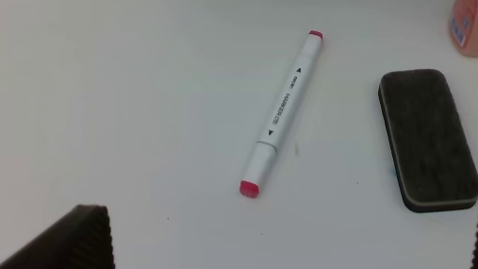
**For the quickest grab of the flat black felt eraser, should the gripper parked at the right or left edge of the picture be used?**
right

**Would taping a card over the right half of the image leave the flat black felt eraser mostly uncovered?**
no

